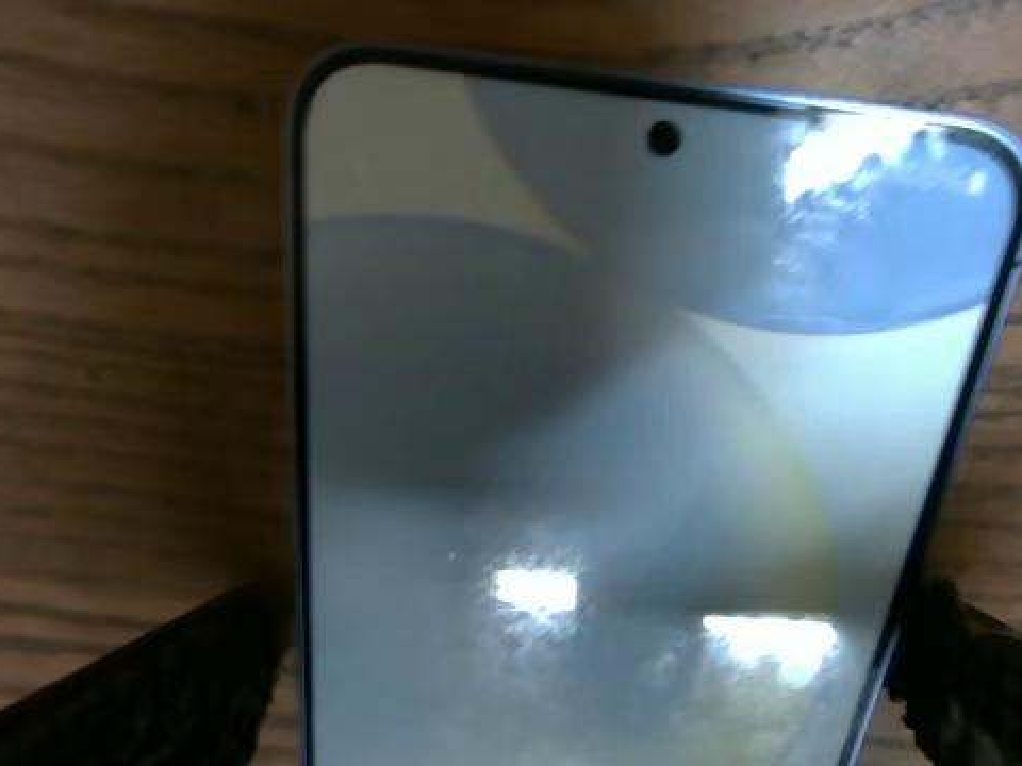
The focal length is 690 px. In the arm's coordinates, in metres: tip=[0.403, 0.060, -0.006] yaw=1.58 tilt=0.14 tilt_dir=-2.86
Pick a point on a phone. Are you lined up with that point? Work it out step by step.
Phone: pixel (654, 286)
Spot straight below the gripper: (595, 629)
Error right in the image: about 0.006 m
Error up in the image: about 0.048 m
Image right, in the arm's axes = (cos(yaw), sin(yaw)) = (cos(1.58), sin(1.58)) = (-0.009, 1.000)
Image up, in the arm's axes = (-sin(yaw), cos(yaw)) = (-1.000, -0.009)
Move = error right * image right + error up * image up = 0.006 * (-0.009, 1.000) + 0.048 * (-1.000, -0.009) = (-0.048, 0.006) m
Goal = tip + move = (0.403, 0.060) + (-0.048, 0.006) = (0.355, 0.066) m
Distance to move = sqrt((-0.048)^2 + 0.006^2) = 0.048 m
Lined up (within 0.02 m)? 0.048 >= 0.02, so no
